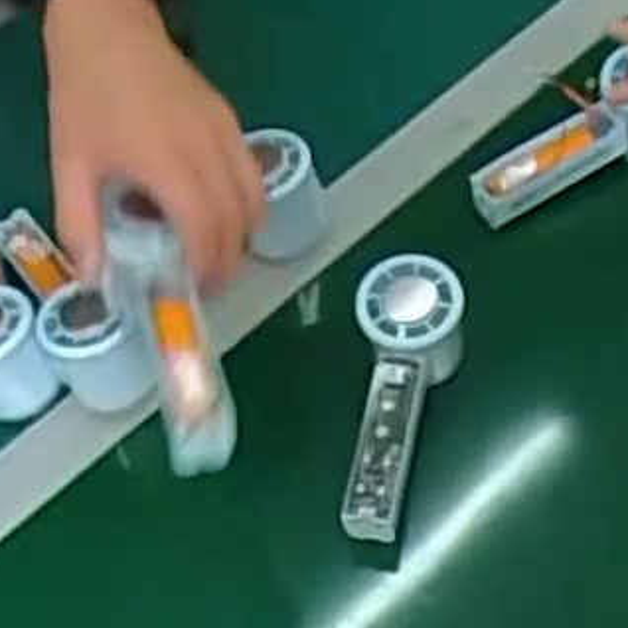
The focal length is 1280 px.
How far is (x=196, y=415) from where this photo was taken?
57.8cm

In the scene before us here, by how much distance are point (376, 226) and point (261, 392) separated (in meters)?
0.131

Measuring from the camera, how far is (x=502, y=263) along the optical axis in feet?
2.565

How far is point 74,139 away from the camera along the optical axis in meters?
0.611

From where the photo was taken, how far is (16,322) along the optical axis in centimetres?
71.1

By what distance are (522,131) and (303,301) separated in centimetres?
18.2

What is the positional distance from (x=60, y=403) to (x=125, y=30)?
0.724ft

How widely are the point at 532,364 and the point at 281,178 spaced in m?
0.209

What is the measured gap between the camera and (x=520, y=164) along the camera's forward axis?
0.773 meters

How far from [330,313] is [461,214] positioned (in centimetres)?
10.3

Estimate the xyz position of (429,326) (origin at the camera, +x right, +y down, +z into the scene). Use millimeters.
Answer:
(62, 7, 677)

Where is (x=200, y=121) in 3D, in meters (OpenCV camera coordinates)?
(-0.055, -0.094, 0.637)

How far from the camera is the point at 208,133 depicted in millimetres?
639

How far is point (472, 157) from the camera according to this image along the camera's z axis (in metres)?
0.815

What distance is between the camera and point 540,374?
2.694ft

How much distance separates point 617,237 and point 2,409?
0.386m

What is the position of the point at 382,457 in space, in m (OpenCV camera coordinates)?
(0.036, 0.075, 0.663)

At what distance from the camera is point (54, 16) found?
2.048 feet
